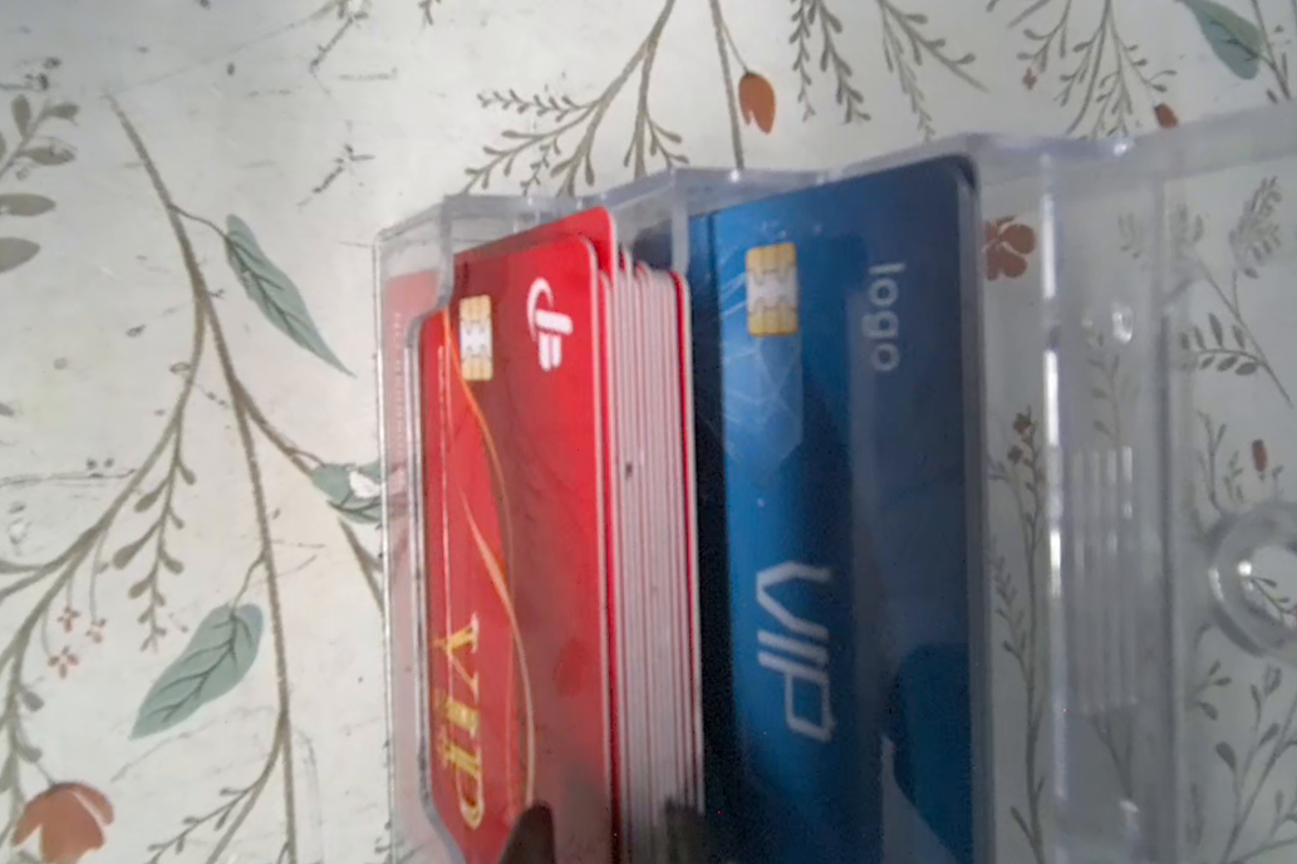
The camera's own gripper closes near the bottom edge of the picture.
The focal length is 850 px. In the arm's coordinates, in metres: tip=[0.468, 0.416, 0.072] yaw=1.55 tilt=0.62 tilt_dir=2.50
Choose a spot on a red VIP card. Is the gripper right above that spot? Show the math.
Red VIP card: pixel (527, 294)
Going straight down, the gripper lands at: (597, 847)
Offset right in the image ≈ -0.004 m
Offset up in the image ≈ 0.060 m
Image right, in the arm's axes = (cos(yaw), sin(yaw)) = (cos(1.55), sin(1.55)) = (0.021, 1.000)
Image up, in the arm's axes = (-sin(yaw), cos(yaw)) = (-1.000, 0.021)
Move = offset right · image right + offset up · image up = -0.004 · (0.021, 1.000) + 0.060 · (-1.000, 0.021) = (-0.060, -0.003) m
New position = tip + move = (0.468, 0.416) + (-0.060, -0.003) = (0.408, 0.413) m
Distance to move = √((-0.060)² + (-0.003)²) = 0.060 m
Lined up (within 0.02 m)? 0.060 ≥ 0.02, so no
